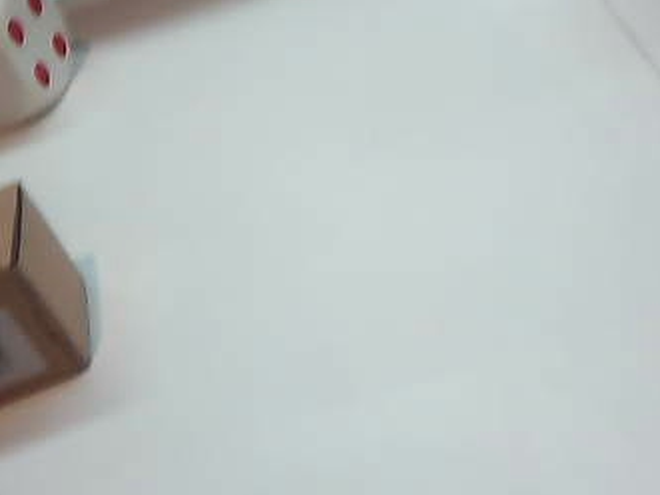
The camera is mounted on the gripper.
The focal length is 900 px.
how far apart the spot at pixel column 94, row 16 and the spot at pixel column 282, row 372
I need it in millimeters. A straight line from the spot at pixel column 94, row 16 to the spot at pixel column 282, row 372 would be 427 mm long.
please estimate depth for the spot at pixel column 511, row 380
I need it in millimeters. The z-distance from the camera to the spot at pixel column 511, row 380 is 346 mm.
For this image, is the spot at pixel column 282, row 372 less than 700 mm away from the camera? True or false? true
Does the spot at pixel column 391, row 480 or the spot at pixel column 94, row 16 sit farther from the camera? Of the two, the spot at pixel column 391, row 480 and the spot at pixel column 94, row 16, the farther is the spot at pixel column 94, row 16.
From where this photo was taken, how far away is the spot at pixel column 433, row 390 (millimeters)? The spot at pixel column 433, row 390 is at a depth of 352 mm.
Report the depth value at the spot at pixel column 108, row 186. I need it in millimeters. The spot at pixel column 108, row 186 sits 522 mm from the camera.
